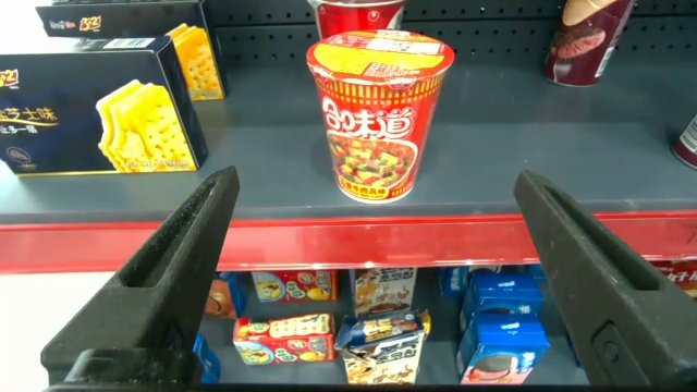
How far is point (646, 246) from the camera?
0.863ft

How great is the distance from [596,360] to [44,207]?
1.076 feet

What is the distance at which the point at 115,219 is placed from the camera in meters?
0.25

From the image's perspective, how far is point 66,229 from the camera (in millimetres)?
249

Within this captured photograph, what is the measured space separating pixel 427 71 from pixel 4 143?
309 millimetres

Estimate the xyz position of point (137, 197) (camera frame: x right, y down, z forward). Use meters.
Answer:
(-0.157, 0.001, 0.262)

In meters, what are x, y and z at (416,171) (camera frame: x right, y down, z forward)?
(0.048, -0.018, 0.256)

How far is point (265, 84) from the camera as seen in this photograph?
1.363 ft

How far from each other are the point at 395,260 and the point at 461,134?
0.452ft

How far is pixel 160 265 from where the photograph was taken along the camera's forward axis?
0.08 meters

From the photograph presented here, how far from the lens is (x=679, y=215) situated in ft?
0.84

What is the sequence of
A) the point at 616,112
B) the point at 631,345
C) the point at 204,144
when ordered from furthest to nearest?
the point at 616,112 > the point at 204,144 > the point at 631,345

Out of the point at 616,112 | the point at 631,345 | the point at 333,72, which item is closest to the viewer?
the point at 631,345

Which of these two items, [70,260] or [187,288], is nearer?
[187,288]

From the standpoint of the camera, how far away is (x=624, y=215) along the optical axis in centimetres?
25.3

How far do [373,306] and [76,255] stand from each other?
423 mm

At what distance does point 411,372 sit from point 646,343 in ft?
1.54

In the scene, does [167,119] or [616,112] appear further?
[616,112]

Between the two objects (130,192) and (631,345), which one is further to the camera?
(130,192)

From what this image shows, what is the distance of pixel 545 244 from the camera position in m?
0.10

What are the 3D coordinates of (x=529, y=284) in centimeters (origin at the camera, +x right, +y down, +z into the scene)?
(25.7, 12.7, 51.0)

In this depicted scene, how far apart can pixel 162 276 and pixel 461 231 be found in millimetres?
212

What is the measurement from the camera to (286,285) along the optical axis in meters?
0.59
